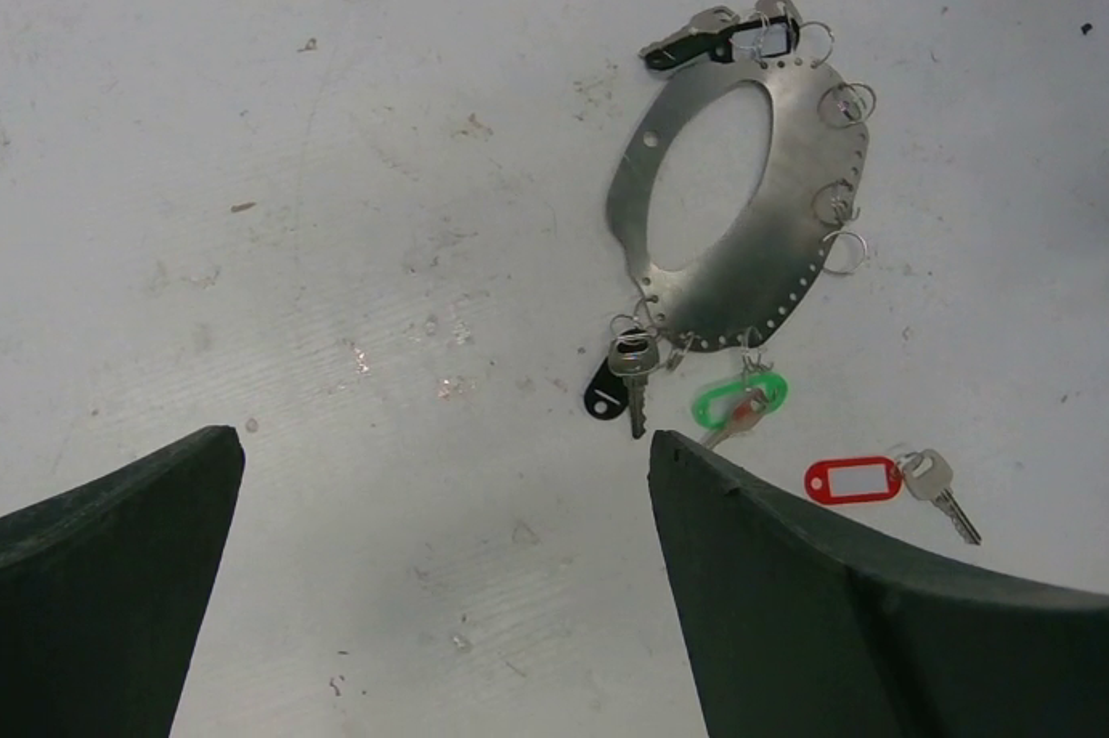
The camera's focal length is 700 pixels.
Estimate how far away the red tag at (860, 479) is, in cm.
35.7
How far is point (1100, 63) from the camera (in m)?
0.380
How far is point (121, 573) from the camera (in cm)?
10.0
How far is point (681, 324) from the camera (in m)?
0.353
